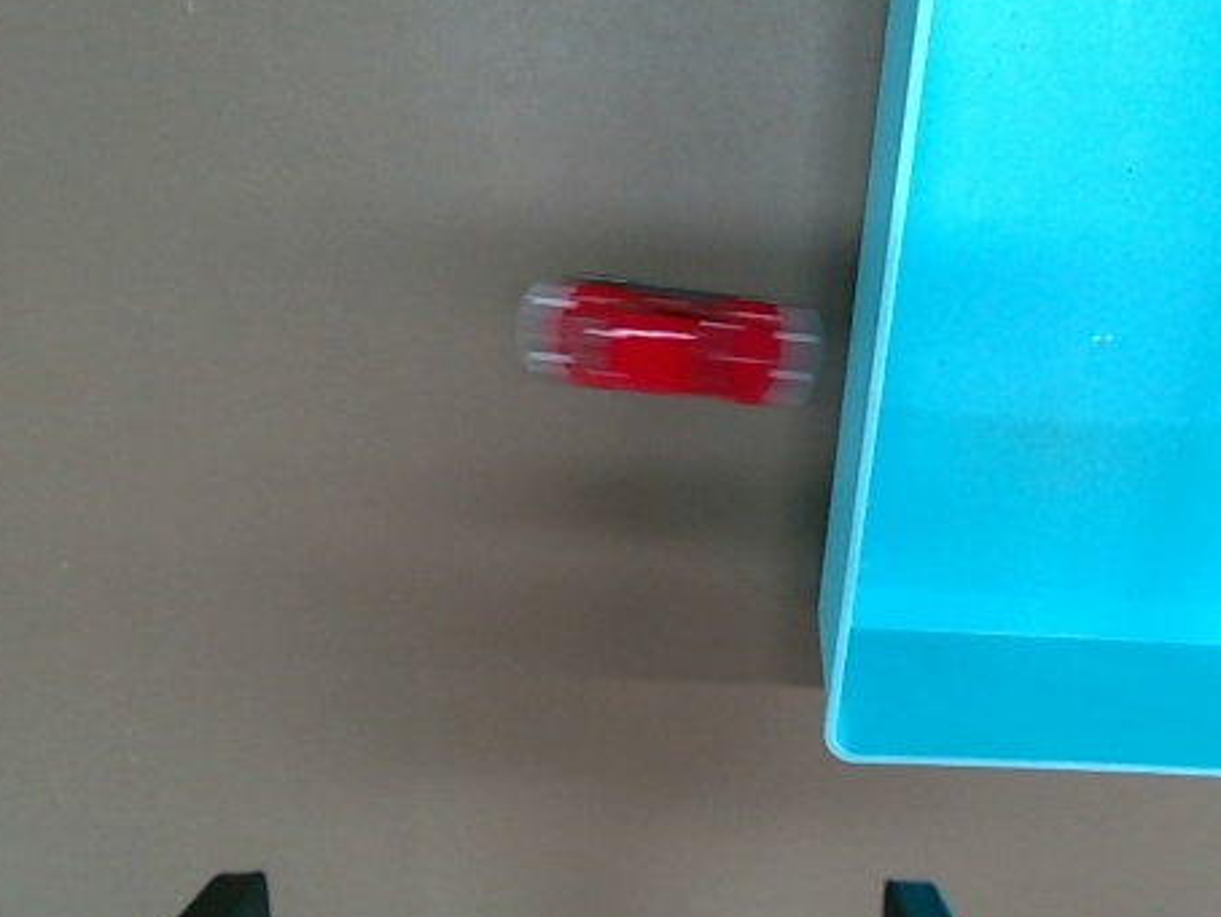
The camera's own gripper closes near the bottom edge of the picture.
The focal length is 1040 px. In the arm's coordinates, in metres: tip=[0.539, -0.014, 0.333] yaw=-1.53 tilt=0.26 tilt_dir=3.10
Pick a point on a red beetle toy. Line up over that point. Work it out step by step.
Red beetle toy: at (603, 334)
Going straight down, the gripper lands at: (638, 392)
Offset right in the image ≈ -0.014 m
Offset up in the image ≈ 0.034 m
Image right, in the arm's axes = (cos(yaw), sin(yaw)) = (cos(-1.53), sin(-1.53)) = (0.041, -0.999)
Image up, in the arm's axes = (-sin(yaw), cos(yaw)) = (0.999, 0.041)
Move = offset right × image right + offset up × image up = -0.014 × (0.041, -0.999) + 0.034 × (0.999, 0.041) = (0.033, 0.015) m
New position = tip + move = (0.539, -0.014) + (0.033, 0.015) = (0.572, 0.001) m
Length of the move = √(0.033² + 0.015²) = 0.036 m
Already lined up (within 0.02 m)? 0.036 ≥ 0.02, so no
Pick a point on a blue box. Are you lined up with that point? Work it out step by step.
Blue box: at (1176, 418)
Going straight down, the gripper lands at: (638, 392)
Offset right in the image ≈ 0.248 m
Offset up in the image ≈ -0.013 m
Image right, in the arm's axes = (cos(yaw), sin(yaw)) = (cos(-1.53), sin(-1.53)) = (0.041, -0.999)
Image up, in the arm's axes = (-sin(yaw), cos(yaw)) = (0.999, 0.041)
Move = offset right × image right + offset up × image up = 0.248 × (0.041, -0.999) + (-0.013) × (0.999, 0.041) = (-0.003, -0.248) m
New position = tip + move = (0.539, -0.014) + (-0.003, -0.248) = (0.536, -0.262) m
Length of the move = √((-0.003)² + (-0.248)²) = 0.248 m
Lined up (within 0.02 m)? 0.248 ≥ 0.02, so no
